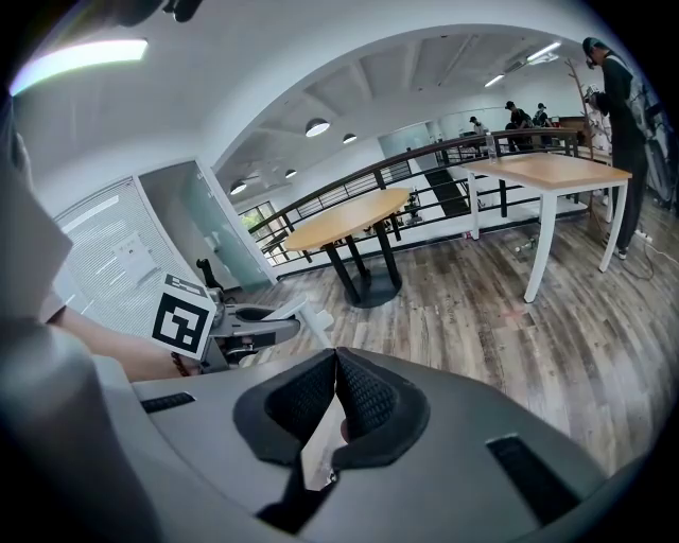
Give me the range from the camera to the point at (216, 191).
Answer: 1.85 m.
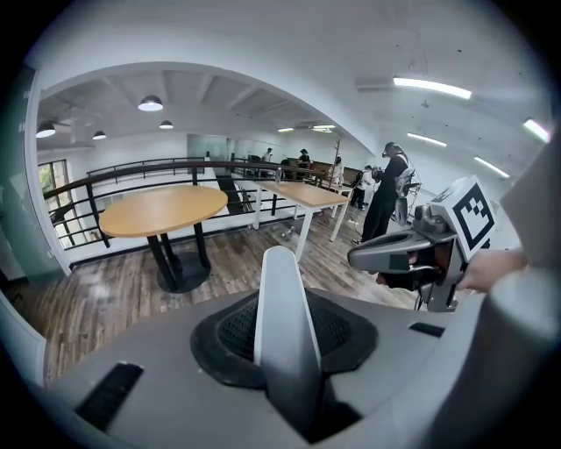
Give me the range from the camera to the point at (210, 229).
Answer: 1.72 m.
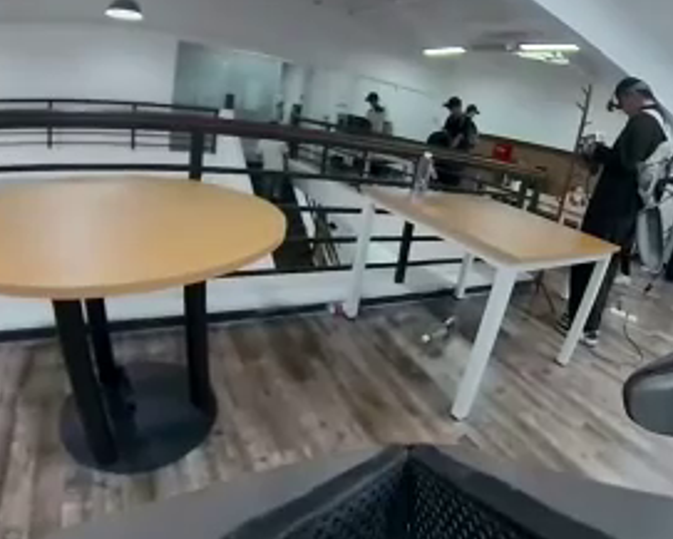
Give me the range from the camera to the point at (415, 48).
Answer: 6.86 m.
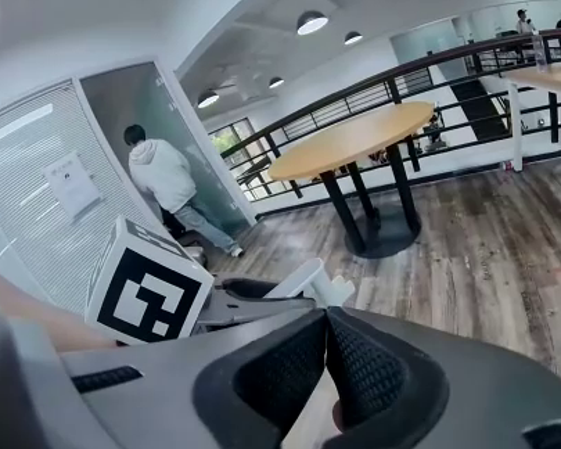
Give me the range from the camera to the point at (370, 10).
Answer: 3.72 m.
